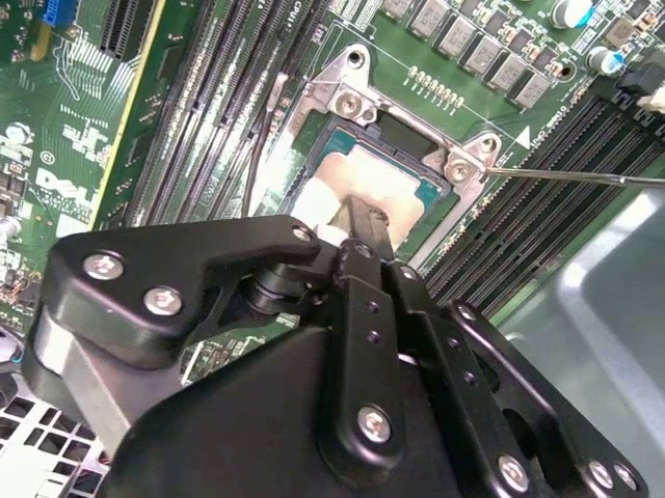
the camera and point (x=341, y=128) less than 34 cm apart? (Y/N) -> Y
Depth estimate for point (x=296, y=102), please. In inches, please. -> It's 5.6 in away.
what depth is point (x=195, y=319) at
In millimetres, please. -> Around 70 mm.
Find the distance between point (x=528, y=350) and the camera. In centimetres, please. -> Depth: 17.5 cm.
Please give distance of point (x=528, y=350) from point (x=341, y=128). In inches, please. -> I get 4.8 in.
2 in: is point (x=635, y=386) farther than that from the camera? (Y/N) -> Y
